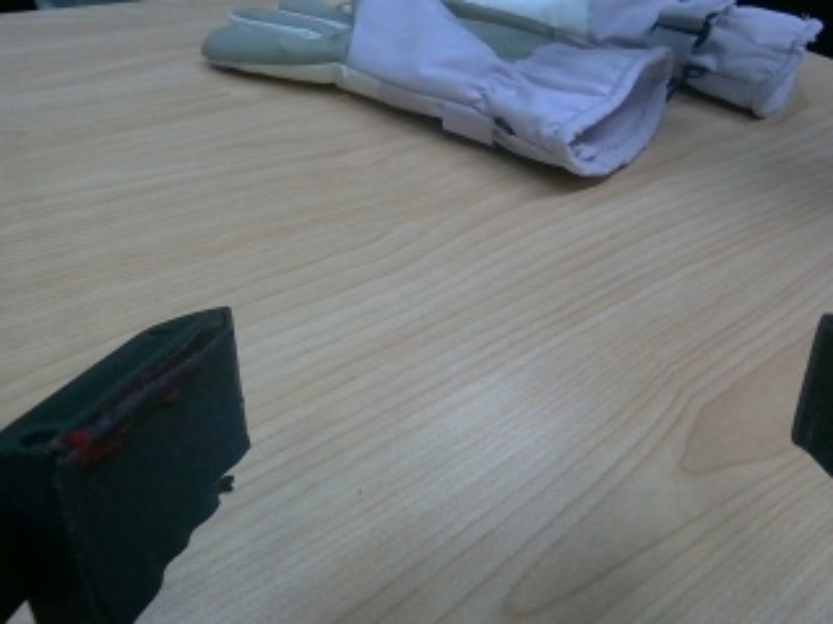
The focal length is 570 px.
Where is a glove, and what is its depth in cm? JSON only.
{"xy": [537, 97], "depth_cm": 24.1}
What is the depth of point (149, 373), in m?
0.067
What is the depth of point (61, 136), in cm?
25.2
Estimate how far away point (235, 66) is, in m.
0.312
